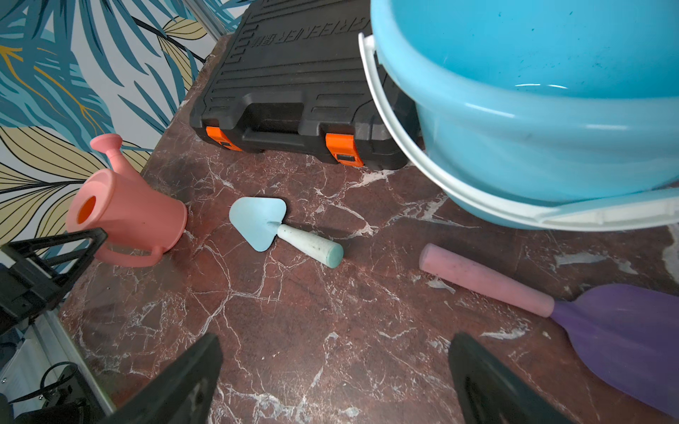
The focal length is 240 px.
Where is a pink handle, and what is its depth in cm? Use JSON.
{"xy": [444, 264], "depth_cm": 21.4}
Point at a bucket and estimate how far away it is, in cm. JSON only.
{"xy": [590, 86], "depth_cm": 22.4}
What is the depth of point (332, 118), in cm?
26.3
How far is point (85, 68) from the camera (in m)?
0.484
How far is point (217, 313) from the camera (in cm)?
33.0
